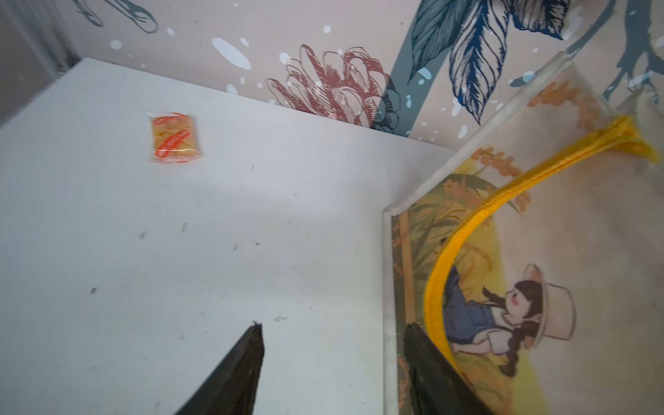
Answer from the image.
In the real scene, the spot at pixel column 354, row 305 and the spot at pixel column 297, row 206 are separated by 14.2 cm, point to point.
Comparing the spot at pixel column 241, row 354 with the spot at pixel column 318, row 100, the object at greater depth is the spot at pixel column 318, row 100.
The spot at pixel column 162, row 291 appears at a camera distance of 23.5 cm.
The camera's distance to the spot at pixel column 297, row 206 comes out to 32.8 cm.
